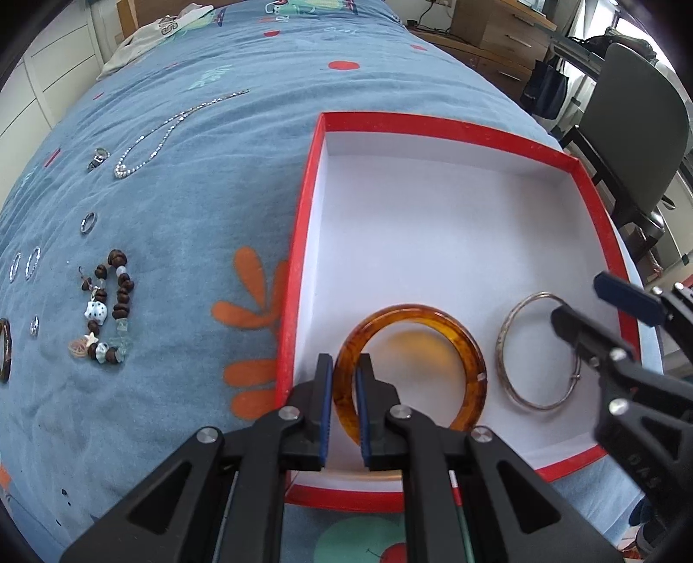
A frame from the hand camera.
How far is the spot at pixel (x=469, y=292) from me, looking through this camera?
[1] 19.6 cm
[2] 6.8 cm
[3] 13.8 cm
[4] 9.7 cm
[3]
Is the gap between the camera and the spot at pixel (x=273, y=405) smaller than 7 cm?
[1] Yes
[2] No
[2]
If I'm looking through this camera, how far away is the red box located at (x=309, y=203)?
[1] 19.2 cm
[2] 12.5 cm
[2]
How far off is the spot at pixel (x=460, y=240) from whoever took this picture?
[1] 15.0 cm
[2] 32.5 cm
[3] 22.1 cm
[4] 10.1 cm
[1]
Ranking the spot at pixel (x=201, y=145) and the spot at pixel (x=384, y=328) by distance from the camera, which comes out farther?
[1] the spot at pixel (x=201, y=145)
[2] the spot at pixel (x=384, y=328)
[1]
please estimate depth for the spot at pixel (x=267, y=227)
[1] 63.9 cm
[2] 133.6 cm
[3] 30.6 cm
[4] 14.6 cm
[4]
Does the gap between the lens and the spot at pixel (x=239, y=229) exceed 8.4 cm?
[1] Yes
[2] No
[1]
